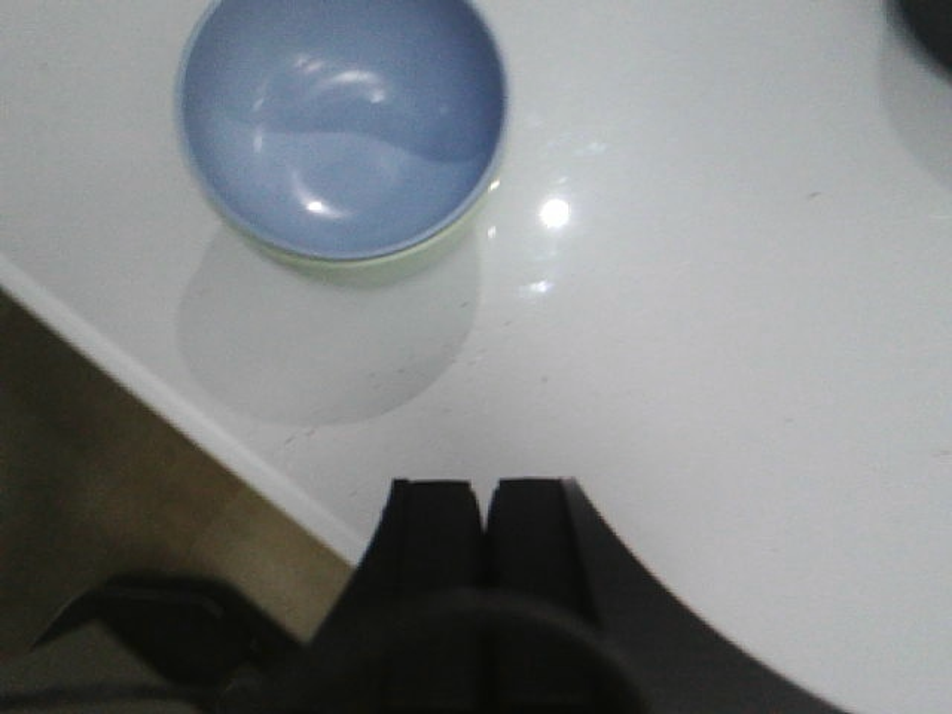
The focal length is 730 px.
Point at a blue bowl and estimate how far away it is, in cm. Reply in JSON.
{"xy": [342, 119], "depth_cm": 35.5}
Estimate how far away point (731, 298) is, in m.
0.352
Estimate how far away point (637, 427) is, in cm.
32.7
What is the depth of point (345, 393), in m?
0.331
